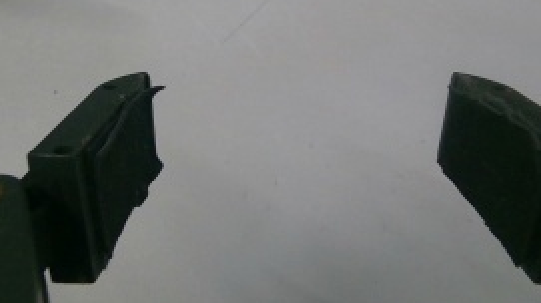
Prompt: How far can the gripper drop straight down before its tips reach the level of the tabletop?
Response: 0.061 m

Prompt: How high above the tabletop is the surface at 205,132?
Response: 0.000 m

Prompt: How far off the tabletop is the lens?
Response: 0.144 m

